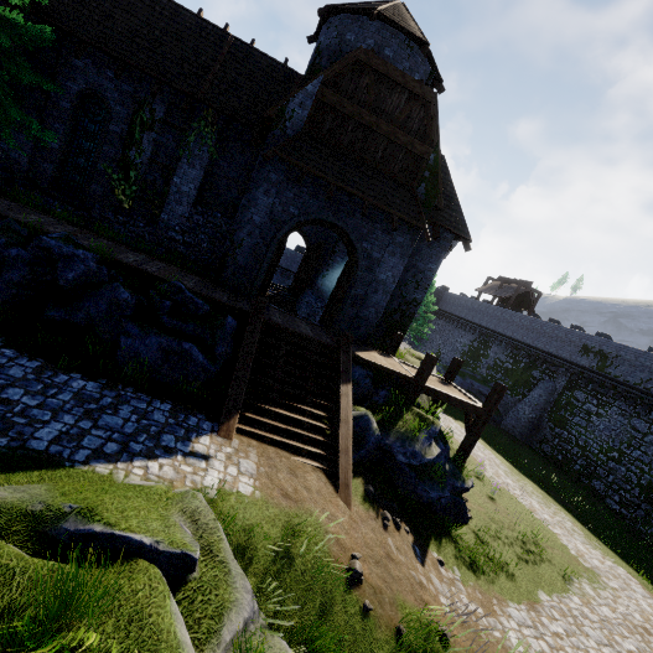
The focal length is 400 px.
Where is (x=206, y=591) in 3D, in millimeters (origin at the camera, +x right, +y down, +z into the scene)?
(-1458, 3206, 4571)

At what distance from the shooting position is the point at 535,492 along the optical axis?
2166cm

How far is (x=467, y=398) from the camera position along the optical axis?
50.7ft

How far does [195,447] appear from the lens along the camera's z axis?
300 inches

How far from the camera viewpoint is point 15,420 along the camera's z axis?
6084 millimetres

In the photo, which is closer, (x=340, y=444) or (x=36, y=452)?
(x=36, y=452)

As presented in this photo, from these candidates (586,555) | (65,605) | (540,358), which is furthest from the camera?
(540,358)

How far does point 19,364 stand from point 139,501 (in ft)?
15.5

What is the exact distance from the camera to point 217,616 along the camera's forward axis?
4373mm

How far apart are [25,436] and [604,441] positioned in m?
34.3

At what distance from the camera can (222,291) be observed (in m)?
13.5

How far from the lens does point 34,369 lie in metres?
7.68

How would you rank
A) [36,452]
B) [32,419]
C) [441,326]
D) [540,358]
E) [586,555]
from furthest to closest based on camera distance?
1. [441,326]
2. [540,358]
3. [586,555]
4. [32,419]
5. [36,452]

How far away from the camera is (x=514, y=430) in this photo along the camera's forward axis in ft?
113

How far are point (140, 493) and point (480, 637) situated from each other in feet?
28.1

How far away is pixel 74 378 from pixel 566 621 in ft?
47.5

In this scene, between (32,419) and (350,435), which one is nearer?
(32,419)

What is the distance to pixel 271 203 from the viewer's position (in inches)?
546

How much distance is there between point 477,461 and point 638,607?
8.94 meters

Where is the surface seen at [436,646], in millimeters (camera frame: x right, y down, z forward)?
(2152, 6283, 7601)

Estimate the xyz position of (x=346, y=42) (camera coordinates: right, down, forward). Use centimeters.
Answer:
(75, -1145, 1670)

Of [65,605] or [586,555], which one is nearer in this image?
[65,605]

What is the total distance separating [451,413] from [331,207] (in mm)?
23164
